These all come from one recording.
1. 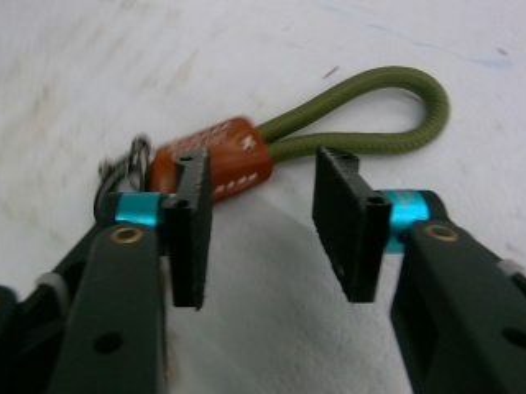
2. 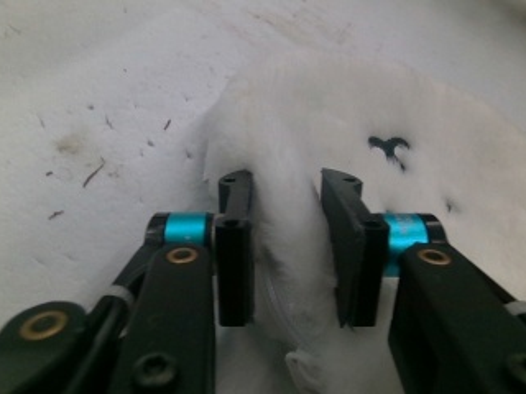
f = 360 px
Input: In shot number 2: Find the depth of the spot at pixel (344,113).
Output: ~0.165m
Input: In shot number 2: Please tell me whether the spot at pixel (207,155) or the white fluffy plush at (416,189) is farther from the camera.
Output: the white fluffy plush at (416,189)
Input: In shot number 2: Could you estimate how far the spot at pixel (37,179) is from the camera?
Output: ~0.107m
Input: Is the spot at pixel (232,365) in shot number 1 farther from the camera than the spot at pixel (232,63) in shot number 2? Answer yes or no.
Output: no
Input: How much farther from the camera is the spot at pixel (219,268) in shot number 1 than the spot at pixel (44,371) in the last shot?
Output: 0.059m
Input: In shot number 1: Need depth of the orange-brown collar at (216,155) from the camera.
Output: ~0.101m
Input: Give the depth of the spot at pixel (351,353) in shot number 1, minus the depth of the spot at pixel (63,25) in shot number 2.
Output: -0.045m
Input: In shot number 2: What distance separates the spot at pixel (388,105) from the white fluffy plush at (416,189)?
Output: ~0.045m
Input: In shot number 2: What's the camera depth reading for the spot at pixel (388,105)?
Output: ~0.173m
